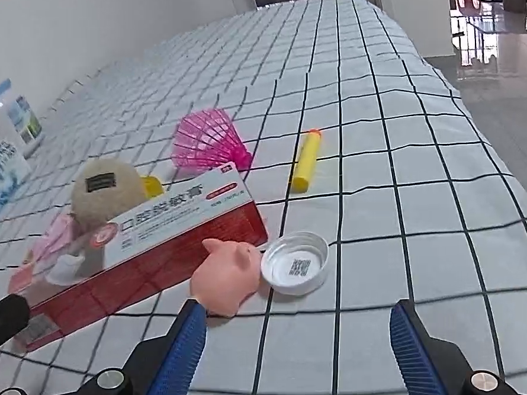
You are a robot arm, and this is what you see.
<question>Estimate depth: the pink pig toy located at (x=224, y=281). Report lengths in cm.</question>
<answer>19.3 centimeters</answer>
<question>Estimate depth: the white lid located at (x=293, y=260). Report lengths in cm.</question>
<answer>22.2 centimeters</answer>
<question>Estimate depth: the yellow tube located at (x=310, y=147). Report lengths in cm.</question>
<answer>29.0 centimeters</answer>
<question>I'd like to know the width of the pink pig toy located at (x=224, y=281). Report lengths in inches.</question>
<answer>1.4 inches</answer>
